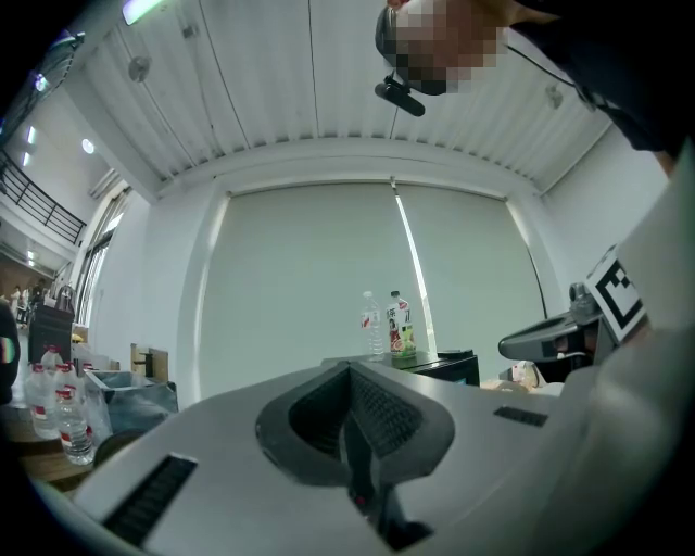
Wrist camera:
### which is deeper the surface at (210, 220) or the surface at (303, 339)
the surface at (210, 220)

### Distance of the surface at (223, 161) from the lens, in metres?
1.29 meters

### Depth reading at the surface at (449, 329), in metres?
1.09 meters

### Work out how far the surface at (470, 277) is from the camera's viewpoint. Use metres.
1.22 meters

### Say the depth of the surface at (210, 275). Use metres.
1.18 meters

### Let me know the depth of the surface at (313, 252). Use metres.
1.26 meters

